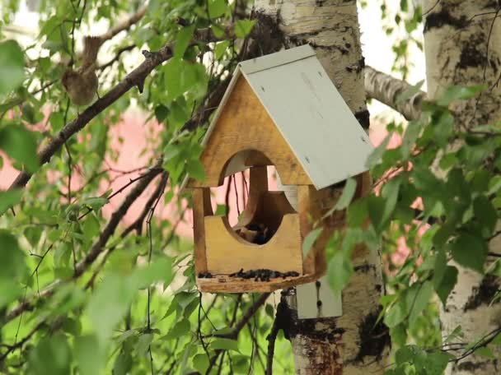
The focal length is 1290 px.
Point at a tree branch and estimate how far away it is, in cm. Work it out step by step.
Pixel: (96, 108)
Endpoints: (9, 187), (169, 46)
Size in the image = sqrt((169 - 9)^2 + (187 - 46)^2) = 213 px
Physical size ≈ 25.9 cm
Depth = focal length * physical size / size in the image = 1290 * 25.9 / 213 = 156.9 cm
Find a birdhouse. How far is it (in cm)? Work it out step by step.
Pixel: (301, 159)
Endpoints: (244, 289), (308, 48)
Size in the image = sqrt((308 - 244)^2 + (289 - 48)^2) = 249 px
Physical size ≈ 29.2 cm
Depth = focal length * physical size / size in the image = 1290 * 29.2 / 249 = 151.3 cm
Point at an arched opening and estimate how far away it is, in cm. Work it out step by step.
Pixel: (250, 197)
Endpoints: (241, 151), (260, 244)
Size in the image = sqrt((260 - 241)^2 + (244 - 151)^2) = 95 px
Physical size ≈ 12.6 cm
Depth = focal length * physical size / size in the image = 1290 * 12.6 / 95 = 171.1 cm
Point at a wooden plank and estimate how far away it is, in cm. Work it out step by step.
Pixel: (312, 119)
Endpoints: (266, 57), (353, 175)
Size in the image = sqrt((353 - 266)^2 + (175 - 57)^2) = 147 px
Physical size ≈ 17.1 cm
Depth = focal length * physical size / size in the image = 1290 * 17.1 / 147 = 150.1 cm
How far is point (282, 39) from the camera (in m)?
1.598
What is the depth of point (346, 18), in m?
1.607
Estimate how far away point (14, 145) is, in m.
0.996
